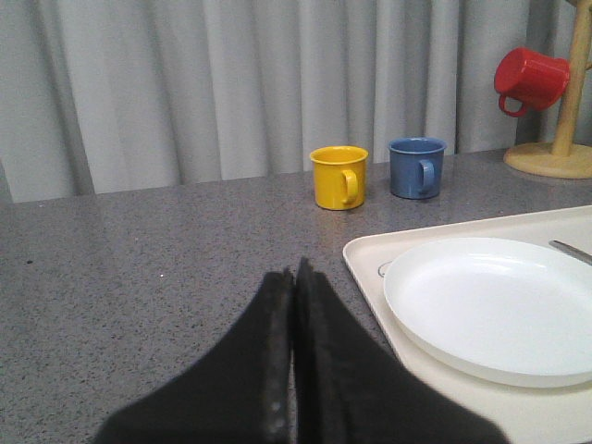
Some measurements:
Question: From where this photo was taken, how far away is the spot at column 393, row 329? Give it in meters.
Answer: 0.367 metres

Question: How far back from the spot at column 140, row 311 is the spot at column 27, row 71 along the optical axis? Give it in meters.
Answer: 0.238 metres

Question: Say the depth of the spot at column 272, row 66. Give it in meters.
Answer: 0.723 metres

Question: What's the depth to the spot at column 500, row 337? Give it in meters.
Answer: 0.350 metres

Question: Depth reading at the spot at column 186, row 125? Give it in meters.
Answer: 0.733 metres

